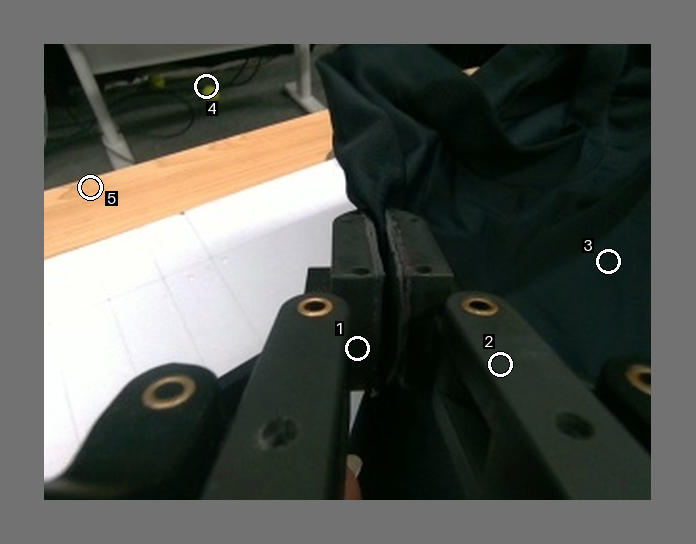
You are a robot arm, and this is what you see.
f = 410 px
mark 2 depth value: 0.063 meters.
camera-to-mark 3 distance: 0.172 meters.
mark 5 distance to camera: 0.317 meters.
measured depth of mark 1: 0.090 meters.
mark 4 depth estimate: 1.634 meters.
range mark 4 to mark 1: 1.806 meters.
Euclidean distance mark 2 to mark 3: 0.141 meters.
